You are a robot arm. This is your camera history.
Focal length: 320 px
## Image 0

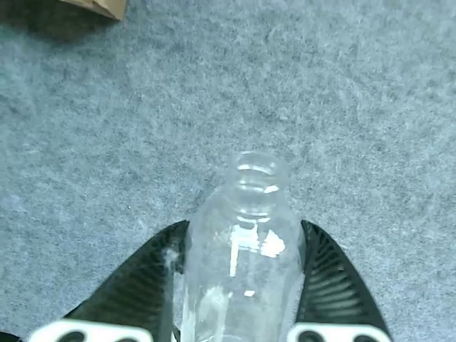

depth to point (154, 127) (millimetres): 211
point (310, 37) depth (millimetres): 202
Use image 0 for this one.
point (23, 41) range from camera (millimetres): 192
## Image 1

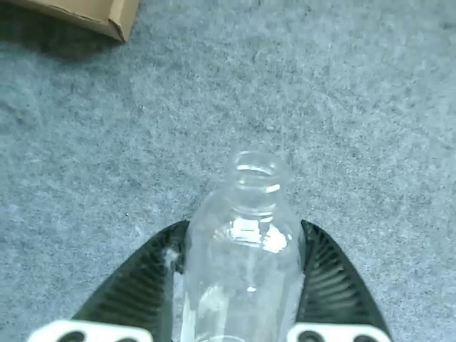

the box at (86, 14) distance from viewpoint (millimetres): 180
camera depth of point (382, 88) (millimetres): 252
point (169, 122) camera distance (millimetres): 230
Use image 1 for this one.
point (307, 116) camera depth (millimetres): 245
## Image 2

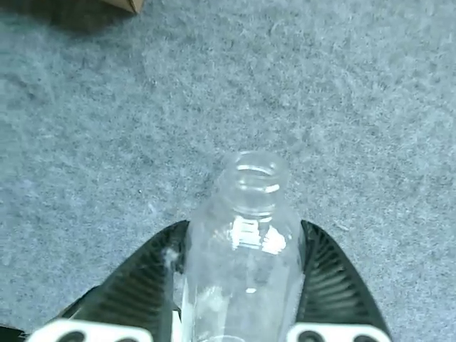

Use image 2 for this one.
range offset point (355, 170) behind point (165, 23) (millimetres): 34
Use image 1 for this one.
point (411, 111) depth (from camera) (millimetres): 258
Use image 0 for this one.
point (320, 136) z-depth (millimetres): 219
